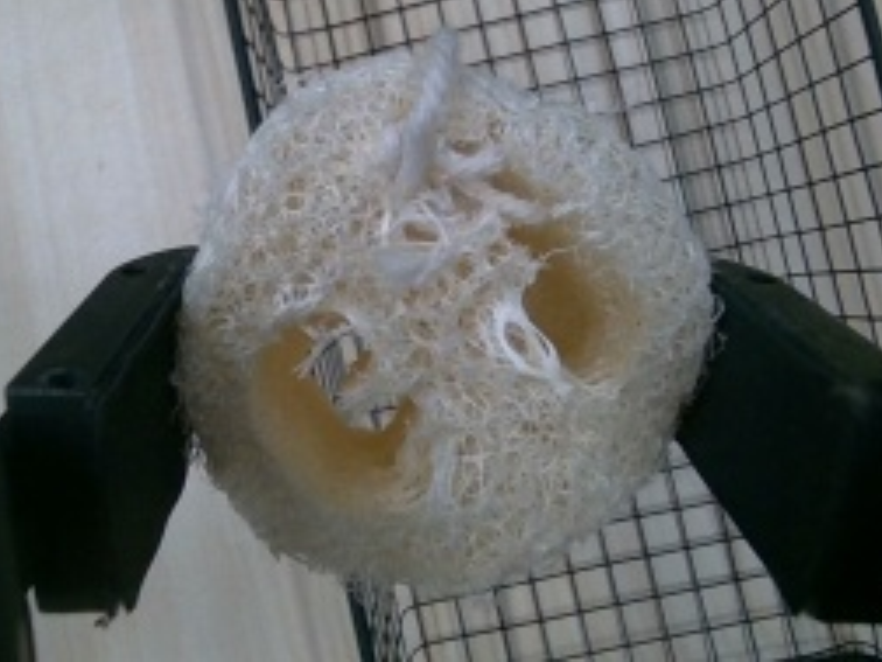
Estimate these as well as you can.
I'm curious how wide the pale loofah sponge is. Report lengths in centimeters.
=> approx. 5.0 centimeters
Quick one: depth of the pale loofah sponge? Report lengths in centimeters.
=> approx. 7.0 centimeters
